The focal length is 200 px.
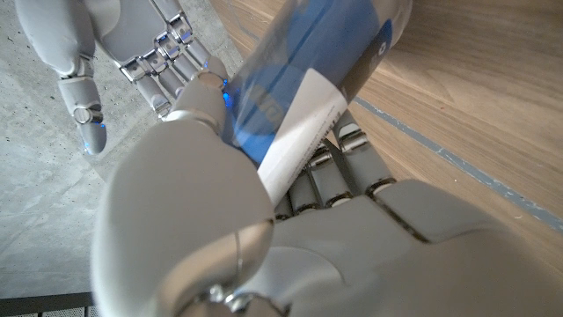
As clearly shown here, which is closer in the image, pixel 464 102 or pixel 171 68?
pixel 464 102

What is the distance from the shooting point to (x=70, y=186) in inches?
31.07

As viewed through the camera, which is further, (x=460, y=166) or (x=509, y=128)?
(x=460, y=166)

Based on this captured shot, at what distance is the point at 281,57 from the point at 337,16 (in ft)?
0.117

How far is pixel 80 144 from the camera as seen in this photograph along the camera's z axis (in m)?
0.731

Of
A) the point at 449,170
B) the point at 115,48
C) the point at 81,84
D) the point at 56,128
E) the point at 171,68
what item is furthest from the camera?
the point at 56,128

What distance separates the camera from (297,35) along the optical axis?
110 mm

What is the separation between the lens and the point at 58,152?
2.333 ft

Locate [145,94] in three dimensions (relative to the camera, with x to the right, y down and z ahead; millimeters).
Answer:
(-137, -66, 203)

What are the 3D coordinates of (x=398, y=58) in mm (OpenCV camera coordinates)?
(131, -105, 212)

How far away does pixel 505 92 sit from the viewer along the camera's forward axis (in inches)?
6.01

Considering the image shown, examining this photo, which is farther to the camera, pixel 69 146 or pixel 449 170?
pixel 69 146

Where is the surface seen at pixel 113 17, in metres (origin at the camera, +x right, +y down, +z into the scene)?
(-0.151, -0.124, 0.181)

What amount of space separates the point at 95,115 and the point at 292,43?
0.594 feet

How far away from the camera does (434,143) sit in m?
0.250

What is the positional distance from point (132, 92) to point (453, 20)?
2.933 ft

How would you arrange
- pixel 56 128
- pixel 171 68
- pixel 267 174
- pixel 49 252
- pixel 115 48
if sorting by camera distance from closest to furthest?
pixel 267 174 < pixel 115 48 < pixel 171 68 < pixel 56 128 < pixel 49 252

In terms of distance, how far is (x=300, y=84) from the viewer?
0.108 m

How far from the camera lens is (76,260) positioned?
991 mm

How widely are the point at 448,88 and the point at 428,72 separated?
0.022m

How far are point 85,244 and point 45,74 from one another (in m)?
0.754

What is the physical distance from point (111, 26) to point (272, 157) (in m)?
0.206

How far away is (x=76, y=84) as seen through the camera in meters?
0.162
